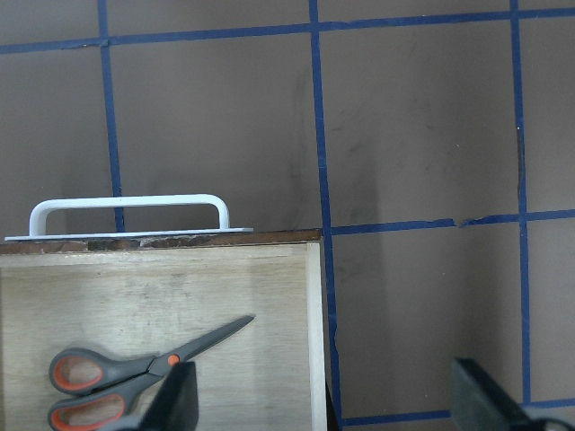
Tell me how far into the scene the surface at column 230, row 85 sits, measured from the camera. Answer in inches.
19.2 in
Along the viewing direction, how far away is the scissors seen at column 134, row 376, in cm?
37.6 cm
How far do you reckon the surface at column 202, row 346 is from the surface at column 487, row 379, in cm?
30.0 cm
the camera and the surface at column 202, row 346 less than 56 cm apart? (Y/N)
Y
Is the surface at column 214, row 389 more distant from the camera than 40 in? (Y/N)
N
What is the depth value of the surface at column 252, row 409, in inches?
15.1 in
